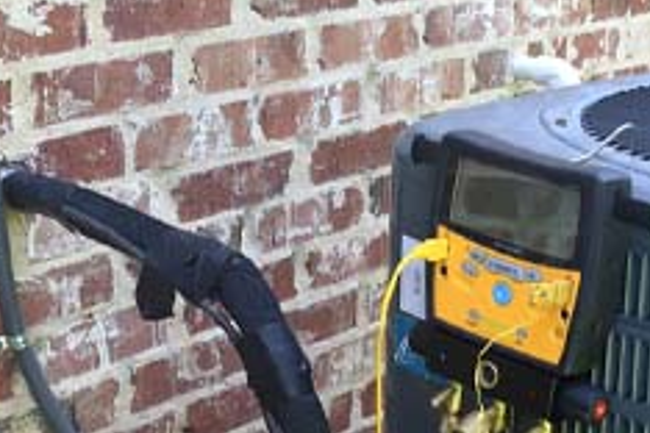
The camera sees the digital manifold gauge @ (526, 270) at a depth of 184.4cm.
